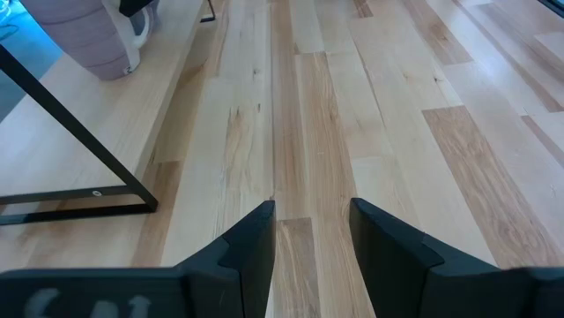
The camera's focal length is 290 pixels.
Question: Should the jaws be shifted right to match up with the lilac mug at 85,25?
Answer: No.

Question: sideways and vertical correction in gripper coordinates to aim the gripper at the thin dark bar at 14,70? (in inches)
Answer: left by 6.2 and up by 2.0

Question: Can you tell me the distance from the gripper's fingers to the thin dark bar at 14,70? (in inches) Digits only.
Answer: 7.0

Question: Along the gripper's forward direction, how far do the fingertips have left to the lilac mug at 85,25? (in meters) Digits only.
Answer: 0.228

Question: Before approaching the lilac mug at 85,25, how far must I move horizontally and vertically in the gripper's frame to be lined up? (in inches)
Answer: left by 8.6 and up by 3.5

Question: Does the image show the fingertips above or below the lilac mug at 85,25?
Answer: Below.

